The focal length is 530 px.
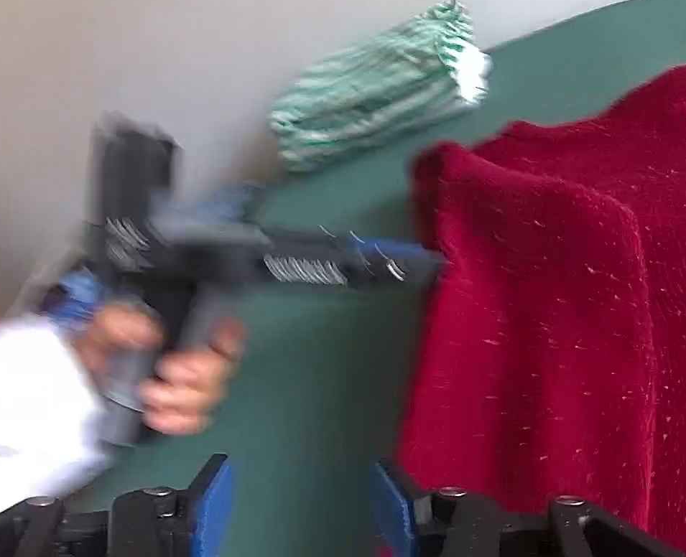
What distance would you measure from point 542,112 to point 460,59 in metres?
0.099

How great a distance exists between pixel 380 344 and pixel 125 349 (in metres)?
0.166

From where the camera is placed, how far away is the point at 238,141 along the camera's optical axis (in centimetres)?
89.7

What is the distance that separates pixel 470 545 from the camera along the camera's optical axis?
7.5 cm

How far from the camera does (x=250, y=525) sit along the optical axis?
297mm

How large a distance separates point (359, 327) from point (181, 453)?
16.9 centimetres

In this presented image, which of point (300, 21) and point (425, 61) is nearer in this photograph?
point (425, 61)

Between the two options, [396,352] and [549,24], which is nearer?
[396,352]

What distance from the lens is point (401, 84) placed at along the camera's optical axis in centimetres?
55.4

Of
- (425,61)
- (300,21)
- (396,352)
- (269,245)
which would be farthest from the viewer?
(300,21)

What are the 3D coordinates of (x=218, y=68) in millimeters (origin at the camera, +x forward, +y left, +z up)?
(802, 193, 343)

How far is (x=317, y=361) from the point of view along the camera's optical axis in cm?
38.5

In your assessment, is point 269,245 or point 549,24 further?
point 549,24

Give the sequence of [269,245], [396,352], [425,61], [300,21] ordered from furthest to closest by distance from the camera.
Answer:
[300,21]
[425,61]
[396,352]
[269,245]

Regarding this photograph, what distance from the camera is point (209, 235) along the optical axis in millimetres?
261

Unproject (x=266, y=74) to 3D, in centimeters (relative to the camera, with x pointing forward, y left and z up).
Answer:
(79.1, 11.4, 32.2)

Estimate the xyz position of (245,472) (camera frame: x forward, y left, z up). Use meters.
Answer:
(0.337, 0.065, -0.129)

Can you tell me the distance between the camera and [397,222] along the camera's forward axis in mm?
466

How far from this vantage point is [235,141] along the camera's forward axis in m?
0.898

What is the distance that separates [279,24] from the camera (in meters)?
0.723

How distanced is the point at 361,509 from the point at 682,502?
0.165 meters

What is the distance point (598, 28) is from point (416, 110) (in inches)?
10.84

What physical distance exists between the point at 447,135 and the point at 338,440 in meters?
0.353
